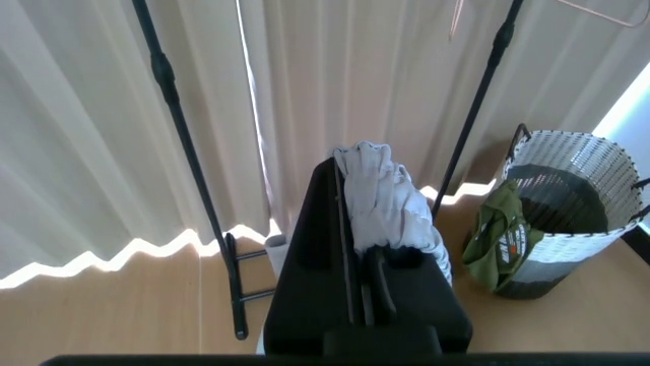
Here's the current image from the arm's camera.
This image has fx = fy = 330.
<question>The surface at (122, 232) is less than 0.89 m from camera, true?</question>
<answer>no</answer>
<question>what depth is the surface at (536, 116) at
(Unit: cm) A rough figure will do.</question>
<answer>122 cm</answer>
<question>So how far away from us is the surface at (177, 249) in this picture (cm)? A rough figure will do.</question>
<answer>127 cm</answer>
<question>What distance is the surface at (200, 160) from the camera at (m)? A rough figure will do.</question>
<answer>1.01 m</answer>
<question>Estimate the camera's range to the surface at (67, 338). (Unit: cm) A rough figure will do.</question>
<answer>107 cm</answer>
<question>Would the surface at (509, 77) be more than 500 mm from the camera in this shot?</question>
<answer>yes</answer>
